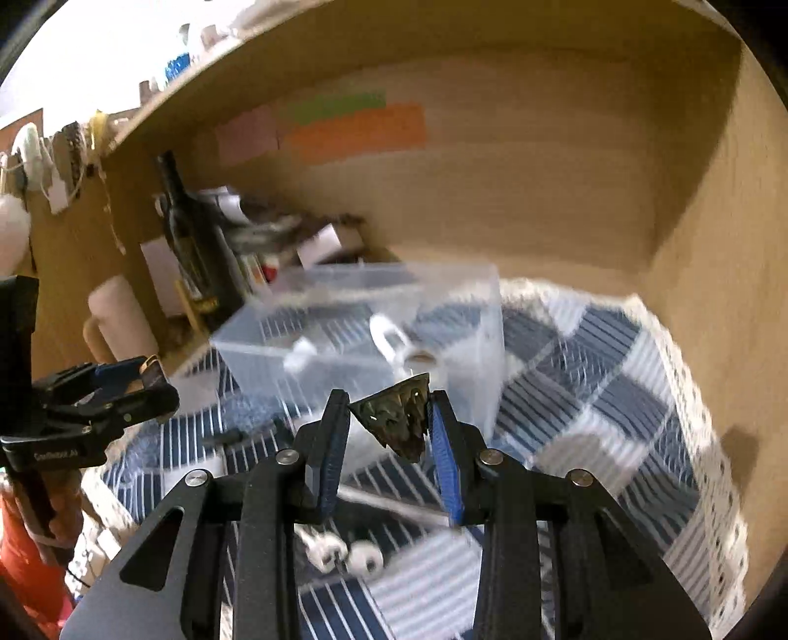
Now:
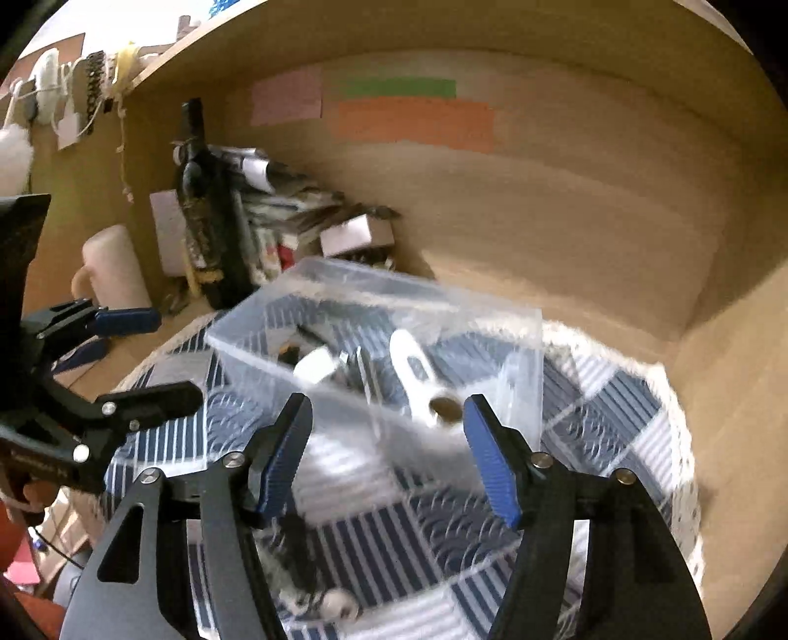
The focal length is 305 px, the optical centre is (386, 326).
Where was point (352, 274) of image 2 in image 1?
[330, 277]
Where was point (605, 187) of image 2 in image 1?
[533, 147]
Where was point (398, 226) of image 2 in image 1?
[364, 230]
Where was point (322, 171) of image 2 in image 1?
[288, 196]
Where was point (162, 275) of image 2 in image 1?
[163, 316]
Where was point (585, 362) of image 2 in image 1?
[556, 307]
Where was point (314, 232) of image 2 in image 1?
[291, 248]
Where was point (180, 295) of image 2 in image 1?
[183, 331]
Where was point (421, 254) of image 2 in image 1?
[388, 248]
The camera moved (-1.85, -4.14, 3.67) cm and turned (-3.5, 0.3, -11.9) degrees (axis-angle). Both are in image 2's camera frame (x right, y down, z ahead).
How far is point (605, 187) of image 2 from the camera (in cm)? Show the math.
In image 1: (533, 147)
Lens distortion: too large to triangulate
Depth ~ 24.3 cm
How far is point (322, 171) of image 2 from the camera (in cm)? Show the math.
In image 1: (288, 196)
Lens distortion: too large to triangulate
Depth ~ 39.7 cm
